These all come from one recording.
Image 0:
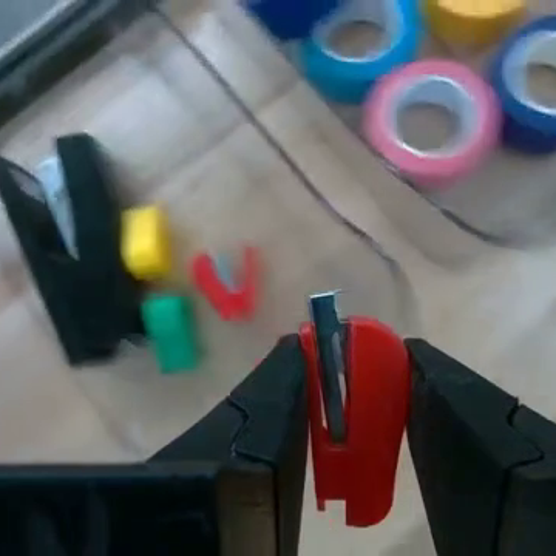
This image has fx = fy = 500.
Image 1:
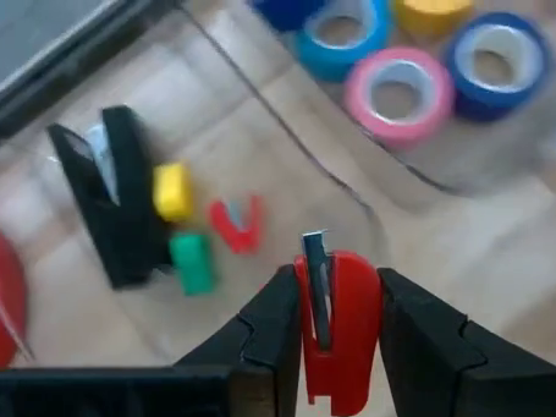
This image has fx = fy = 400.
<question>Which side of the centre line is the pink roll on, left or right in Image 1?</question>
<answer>right</answer>
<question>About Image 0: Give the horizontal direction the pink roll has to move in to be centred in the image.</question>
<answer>left</answer>
